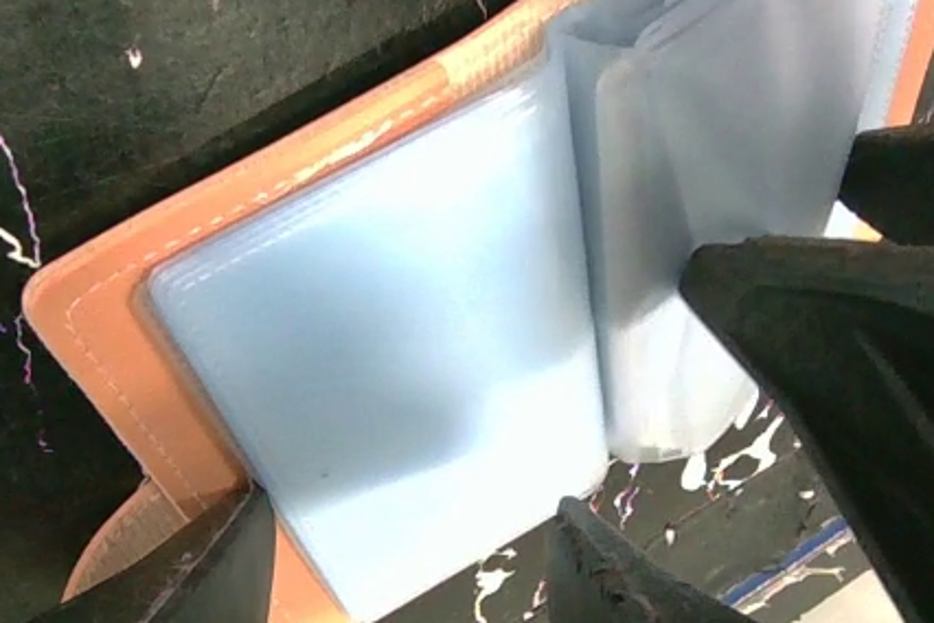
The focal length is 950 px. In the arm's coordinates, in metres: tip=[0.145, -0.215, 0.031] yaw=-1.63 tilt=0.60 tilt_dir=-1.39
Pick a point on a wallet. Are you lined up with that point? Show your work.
Wallet: pixel (384, 332)
Spot straight below the gripper: (375, 468)
Gap right in the image ≈ 0.002 m
Gap up in the image ≈ 0.027 m
Image right, in the arm's axes = (cos(yaw), sin(yaw)) = (cos(-1.63), sin(-1.63)) = (-0.059, -0.998)
Image up, in the arm's axes = (-sin(yaw), cos(yaw)) = (0.998, -0.059)
Move = gap right × image right + gap up × image up = 0.002 × (-0.059, -0.998) + 0.027 × (0.998, -0.059) = (0.027, -0.004) m
Target = tip + move = (0.145, -0.215) + (0.027, -0.004) = (0.172, -0.219) m
Length of the move = √(0.027² + (-0.004)²) = 0.027 m
Lined up (within 0.02 m)? 0.027 ≥ 0.02, so no
